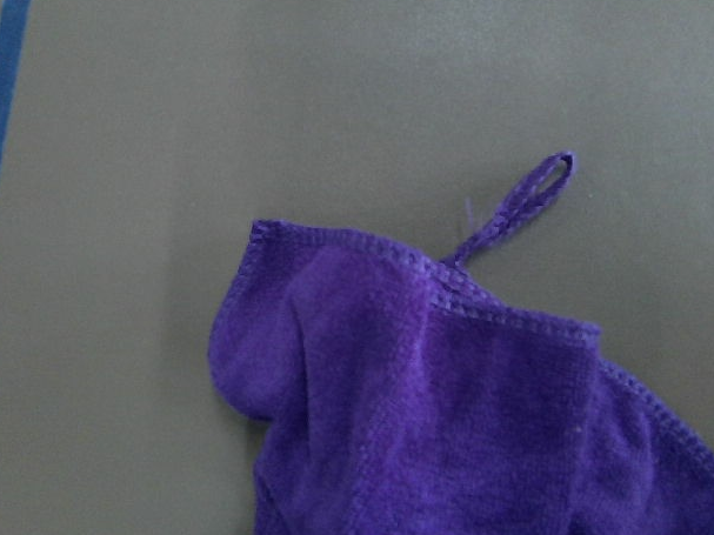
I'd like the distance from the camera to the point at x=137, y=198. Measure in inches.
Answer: approx. 7.1 inches
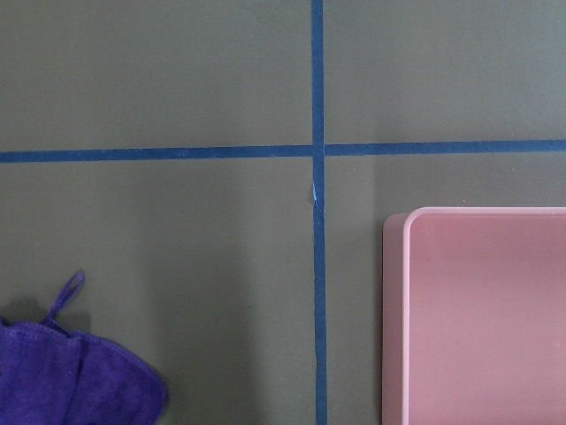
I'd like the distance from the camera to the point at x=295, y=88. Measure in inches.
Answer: approx. 14.1 inches
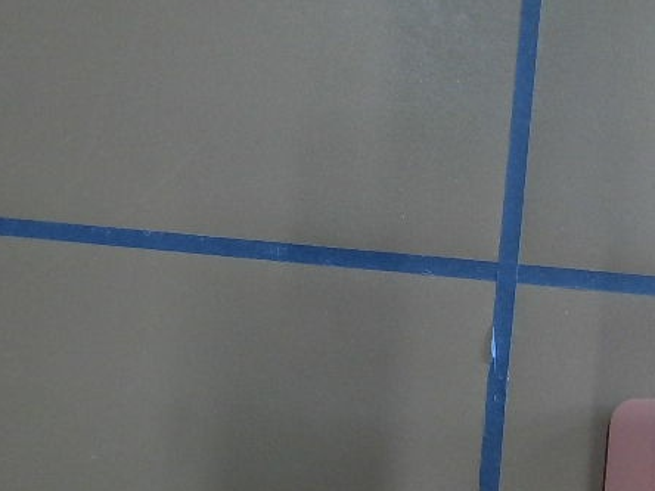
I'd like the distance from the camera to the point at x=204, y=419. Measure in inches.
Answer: approx. 14.0 inches
